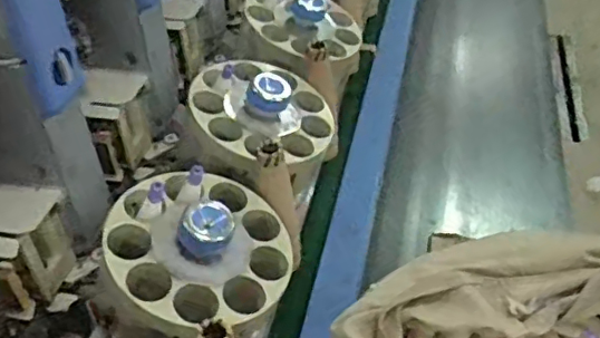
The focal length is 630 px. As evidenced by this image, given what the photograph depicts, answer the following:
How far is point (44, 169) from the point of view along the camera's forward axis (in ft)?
3.009

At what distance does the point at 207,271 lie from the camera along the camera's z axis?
0.818m

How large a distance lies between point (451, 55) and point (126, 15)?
187.9cm

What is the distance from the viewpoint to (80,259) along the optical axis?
3.411 feet

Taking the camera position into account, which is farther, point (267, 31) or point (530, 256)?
point (267, 31)

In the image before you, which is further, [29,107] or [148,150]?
[148,150]

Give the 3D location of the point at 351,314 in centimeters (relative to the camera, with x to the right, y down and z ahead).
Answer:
(7.4, 20.6, 88.8)

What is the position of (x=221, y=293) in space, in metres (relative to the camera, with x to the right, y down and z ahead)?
(-0.102, 0.162, 0.809)

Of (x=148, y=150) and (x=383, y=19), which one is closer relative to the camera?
(x=148, y=150)

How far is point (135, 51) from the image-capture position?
1118 mm

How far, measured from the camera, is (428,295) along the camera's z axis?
34.14 inches

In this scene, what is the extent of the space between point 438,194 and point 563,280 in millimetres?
1061

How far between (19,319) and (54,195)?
0.193 metres

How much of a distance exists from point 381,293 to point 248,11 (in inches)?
27.92

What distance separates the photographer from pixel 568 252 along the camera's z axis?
3.134 feet

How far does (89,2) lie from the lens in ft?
3.519

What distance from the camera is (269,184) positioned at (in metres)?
0.956

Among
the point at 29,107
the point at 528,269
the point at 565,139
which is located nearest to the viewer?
the point at 29,107

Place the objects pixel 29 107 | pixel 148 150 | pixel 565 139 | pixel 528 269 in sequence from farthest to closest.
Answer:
pixel 565 139 > pixel 148 150 > pixel 528 269 > pixel 29 107

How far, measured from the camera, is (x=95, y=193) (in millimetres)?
1001

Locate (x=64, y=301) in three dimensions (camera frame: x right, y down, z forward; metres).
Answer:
(-0.383, 0.216, 1.015)

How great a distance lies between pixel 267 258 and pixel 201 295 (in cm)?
11.2

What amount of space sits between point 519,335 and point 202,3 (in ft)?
3.080
